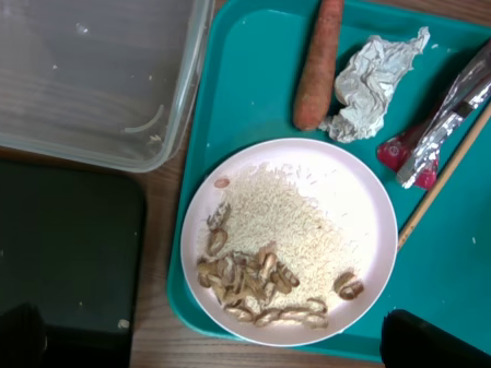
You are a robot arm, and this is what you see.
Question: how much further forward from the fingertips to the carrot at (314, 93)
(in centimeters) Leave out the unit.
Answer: 21.1

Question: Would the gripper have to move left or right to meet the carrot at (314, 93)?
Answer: right

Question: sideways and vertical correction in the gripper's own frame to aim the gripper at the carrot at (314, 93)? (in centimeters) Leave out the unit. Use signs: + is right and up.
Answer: [7.8, 2.4]

